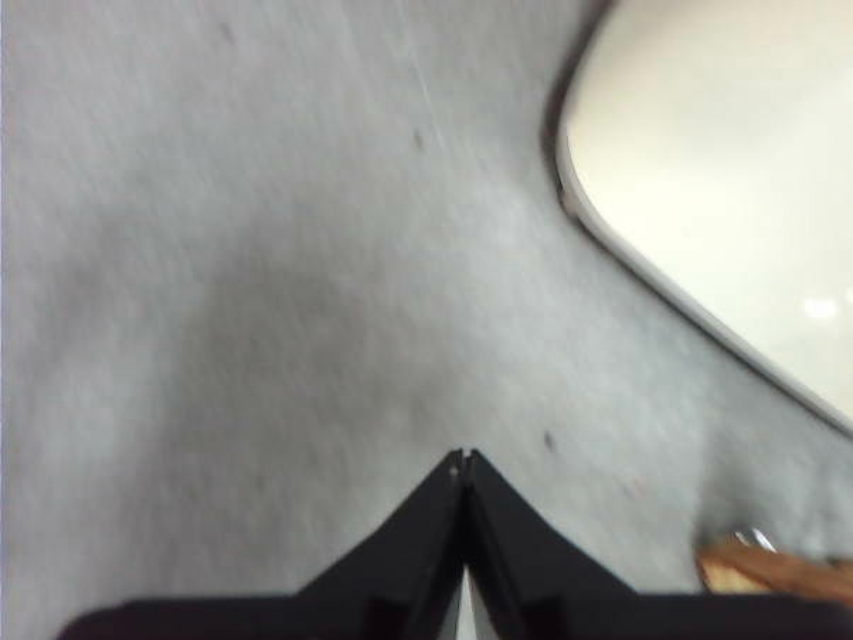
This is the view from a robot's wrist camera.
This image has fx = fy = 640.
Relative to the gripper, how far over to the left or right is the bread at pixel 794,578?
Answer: 113 mm to the right
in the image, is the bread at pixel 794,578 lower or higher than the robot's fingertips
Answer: lower
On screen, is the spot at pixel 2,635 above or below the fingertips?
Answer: below
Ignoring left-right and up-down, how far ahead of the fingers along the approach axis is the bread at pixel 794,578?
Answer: ~65 mm
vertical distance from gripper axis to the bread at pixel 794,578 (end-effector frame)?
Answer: 83 mm down
